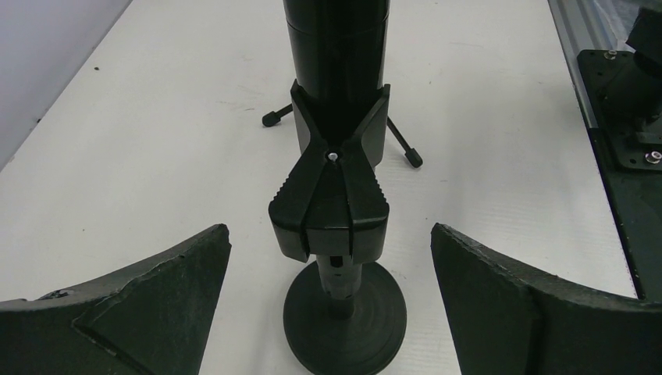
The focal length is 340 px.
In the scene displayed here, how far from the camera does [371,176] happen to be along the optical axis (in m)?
0.118

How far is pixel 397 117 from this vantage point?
42.5 centimetres

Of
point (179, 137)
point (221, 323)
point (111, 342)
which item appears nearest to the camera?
point (111, 342)

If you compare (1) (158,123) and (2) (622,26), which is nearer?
(1) (158,123)

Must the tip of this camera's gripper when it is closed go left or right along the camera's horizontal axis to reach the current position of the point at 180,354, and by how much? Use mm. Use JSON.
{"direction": "left", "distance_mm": 45}

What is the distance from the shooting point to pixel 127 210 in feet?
1.237

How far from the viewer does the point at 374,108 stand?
0.461 ft

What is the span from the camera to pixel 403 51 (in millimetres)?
487

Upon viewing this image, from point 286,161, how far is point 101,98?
297mm

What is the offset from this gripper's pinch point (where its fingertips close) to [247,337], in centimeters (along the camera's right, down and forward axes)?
(-7.7, 11.3, 15.3)

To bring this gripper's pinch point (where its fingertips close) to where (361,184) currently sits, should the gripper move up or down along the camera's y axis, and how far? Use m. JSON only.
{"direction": "up", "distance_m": 0.020}

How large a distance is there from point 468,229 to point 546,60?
29.3cm

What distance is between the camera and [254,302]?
1.043ft

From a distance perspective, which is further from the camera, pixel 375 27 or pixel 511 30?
pixel 511 30

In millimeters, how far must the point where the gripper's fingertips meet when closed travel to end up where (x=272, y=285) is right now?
199

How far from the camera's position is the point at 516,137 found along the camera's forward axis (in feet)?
1.313

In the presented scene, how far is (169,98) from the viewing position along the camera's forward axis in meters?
0.465

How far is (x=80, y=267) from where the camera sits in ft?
1.130

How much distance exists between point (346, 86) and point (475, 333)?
0.095 meters

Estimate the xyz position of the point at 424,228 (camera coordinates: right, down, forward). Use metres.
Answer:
(0.091, 0.039, 0.347)

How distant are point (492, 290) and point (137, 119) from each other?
485mm

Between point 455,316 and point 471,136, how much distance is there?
0.327 meters

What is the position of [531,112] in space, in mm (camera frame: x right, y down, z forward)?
(244, -97, 417)

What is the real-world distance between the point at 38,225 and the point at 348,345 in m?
0.365

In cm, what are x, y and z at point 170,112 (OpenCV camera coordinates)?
(-22.0, -10.4, 45.1)

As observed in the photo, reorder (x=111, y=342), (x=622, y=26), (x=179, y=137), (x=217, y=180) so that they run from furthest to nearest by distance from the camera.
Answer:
(x=622, y=26) → (x=179, y=137) → (x=217, y=180) → (x=111, y=342)

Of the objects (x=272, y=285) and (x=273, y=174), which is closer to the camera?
(x=272, y=285)
